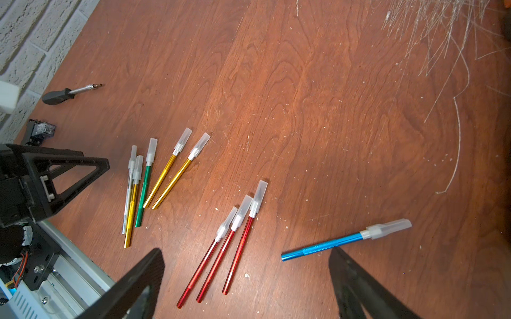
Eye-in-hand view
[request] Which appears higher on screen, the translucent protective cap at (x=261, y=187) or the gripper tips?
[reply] The translucent protective cap at (x=261, y=187)
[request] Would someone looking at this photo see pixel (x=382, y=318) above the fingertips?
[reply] No
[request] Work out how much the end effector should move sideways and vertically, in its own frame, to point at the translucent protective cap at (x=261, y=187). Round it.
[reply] Right by 2 centimetres, down by 6 centimetres
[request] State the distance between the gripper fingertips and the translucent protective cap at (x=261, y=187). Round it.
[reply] Approximately 15 centimetres
